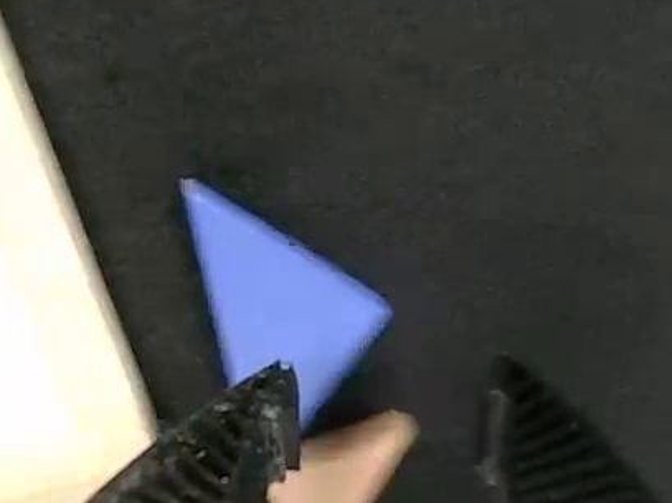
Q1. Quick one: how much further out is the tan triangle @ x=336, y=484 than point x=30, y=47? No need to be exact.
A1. Approximately 3 cm.

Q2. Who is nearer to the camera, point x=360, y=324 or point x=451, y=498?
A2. Point x=360, y=324 is closest.

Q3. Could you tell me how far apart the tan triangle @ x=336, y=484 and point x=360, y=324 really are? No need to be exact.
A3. About 4 cm apart.

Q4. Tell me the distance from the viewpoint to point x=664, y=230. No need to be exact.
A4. The depth is 18 cm.

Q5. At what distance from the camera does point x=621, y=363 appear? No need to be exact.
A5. Its depth is about 19 cm.

